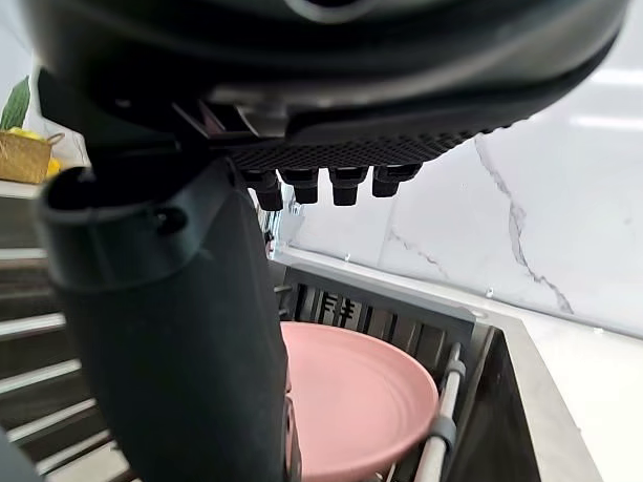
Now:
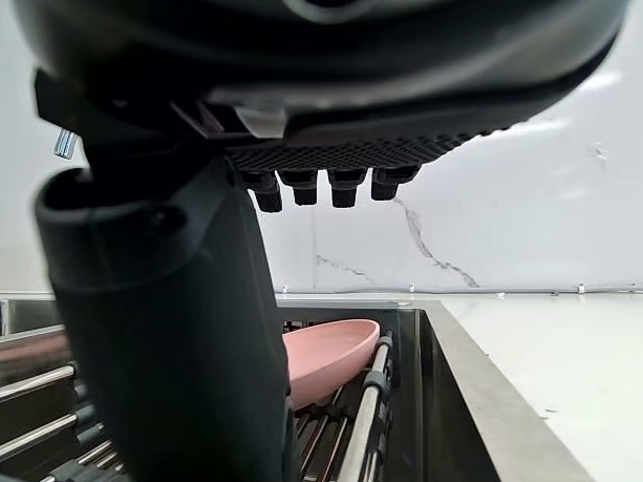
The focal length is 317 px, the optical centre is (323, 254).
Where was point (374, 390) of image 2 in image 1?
[441, 443]
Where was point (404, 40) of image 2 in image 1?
on the gripper
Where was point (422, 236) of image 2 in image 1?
[520, 239]
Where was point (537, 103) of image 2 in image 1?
on the gripper
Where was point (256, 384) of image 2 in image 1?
on the gripper
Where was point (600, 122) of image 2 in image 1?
out of view
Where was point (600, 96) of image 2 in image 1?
out of view
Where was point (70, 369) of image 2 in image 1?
hidden
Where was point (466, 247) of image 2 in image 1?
[573, 264]
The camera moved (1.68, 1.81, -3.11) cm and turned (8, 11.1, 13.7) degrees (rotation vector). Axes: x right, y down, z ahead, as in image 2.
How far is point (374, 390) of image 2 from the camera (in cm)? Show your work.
Same point in image 1: (441, 443)
Lens distortion: small
Without the rotation = (441, 443) rotated by (-8, -11.1, -13.7) degrees = (429, 464)
Shift in y = 464 - 390 = 74 px
Pixels from centre = 464 - 254 = 210 px
Depth = (focal length · move down - pixels from centre · move ahead) / shift = (317 · 1.81 - 210 · (-3.11)) / 74 = (573.77 - (-653.1)) / 74 = 1226.87 / 74 = 16.6 cm
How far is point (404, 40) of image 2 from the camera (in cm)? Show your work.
Same point in image 1: it moves with the camera, so can't triangulate
Depth ≈ 4.5 cm
